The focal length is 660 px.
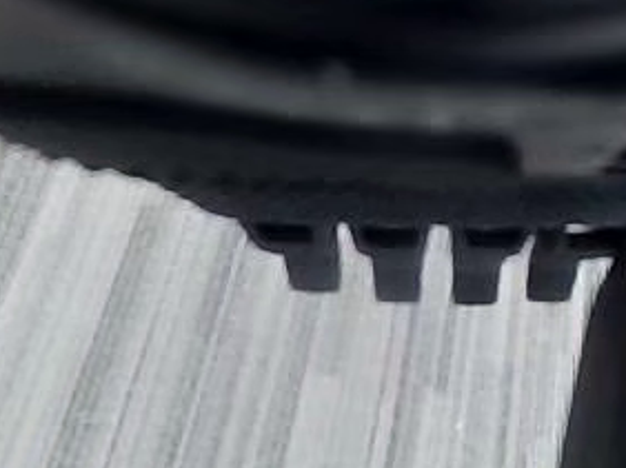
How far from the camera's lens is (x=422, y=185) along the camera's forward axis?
6.1 centimetres

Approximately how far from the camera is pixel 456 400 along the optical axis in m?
0.61

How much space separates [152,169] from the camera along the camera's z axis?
0.223ft

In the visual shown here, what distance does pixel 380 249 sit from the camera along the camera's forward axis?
110 millimetres

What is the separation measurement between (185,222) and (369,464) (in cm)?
27.8

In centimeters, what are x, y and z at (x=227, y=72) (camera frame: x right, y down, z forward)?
(-0.5, -1.1, 4.9)

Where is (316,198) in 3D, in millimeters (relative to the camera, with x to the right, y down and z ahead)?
(0, -3, 71)

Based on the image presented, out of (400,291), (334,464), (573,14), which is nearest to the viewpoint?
(573,14)

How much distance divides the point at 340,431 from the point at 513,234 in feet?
1.73

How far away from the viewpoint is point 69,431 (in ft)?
1.91

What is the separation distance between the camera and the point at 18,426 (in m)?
0.58

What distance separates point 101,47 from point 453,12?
0.02 m

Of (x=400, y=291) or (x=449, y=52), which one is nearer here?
(x=449, y=52)

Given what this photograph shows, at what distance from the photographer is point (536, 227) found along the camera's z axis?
7.4 centimetres

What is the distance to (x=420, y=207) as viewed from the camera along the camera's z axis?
73mm

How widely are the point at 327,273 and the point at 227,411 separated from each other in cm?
49.0

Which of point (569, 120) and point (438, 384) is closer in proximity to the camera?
point (569, 120)

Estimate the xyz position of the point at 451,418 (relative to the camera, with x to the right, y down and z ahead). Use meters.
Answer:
(0.128, 0.174, 0.601)

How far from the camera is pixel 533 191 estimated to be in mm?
57

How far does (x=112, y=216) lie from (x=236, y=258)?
11.2 cm

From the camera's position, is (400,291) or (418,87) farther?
(400,291)

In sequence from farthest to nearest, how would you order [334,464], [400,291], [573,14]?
[334,464], [400,291], [573,14]

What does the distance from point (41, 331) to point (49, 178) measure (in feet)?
0.46
